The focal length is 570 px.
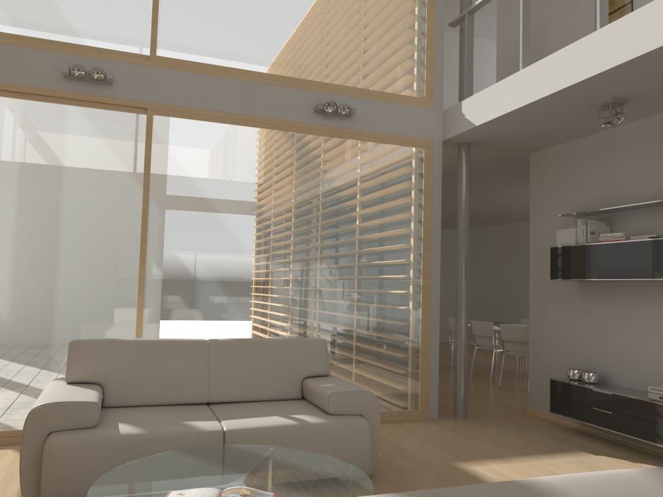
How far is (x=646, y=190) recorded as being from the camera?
15.5 ft

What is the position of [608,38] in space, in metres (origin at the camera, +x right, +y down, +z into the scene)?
(1.81, -1.38, 3.76)

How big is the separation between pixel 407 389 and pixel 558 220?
2.22m

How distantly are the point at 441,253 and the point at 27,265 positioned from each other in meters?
10.6

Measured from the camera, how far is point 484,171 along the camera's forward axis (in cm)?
707

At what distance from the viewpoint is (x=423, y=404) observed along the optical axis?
543 cm

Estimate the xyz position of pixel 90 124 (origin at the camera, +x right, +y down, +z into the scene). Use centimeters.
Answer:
(-191, -99, 457)

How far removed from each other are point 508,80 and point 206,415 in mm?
3490

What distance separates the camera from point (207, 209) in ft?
15.8

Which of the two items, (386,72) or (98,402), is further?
(386,72)

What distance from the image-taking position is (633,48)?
357 centimetres

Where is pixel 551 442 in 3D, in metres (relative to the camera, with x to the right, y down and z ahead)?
(1.82, 1.60, 4.75)

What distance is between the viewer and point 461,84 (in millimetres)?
5747

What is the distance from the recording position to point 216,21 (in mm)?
4939

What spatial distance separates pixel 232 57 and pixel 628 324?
4.06 meters

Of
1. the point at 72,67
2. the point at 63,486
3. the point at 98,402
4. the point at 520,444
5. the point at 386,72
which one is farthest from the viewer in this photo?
the point at 386,72

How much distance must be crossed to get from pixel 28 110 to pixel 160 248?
1439 millimetres

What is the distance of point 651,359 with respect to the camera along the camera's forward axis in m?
4.59

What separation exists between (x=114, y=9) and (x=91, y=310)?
2442 millimetres

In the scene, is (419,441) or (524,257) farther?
(524,257)

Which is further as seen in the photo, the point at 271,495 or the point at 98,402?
the point at 98,402

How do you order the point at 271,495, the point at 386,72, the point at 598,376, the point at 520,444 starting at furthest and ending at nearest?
1. the point at 386,72
2. the point at 598,376
3. the point at 520,444
4. the point at 271,495

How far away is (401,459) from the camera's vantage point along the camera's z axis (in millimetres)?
4144
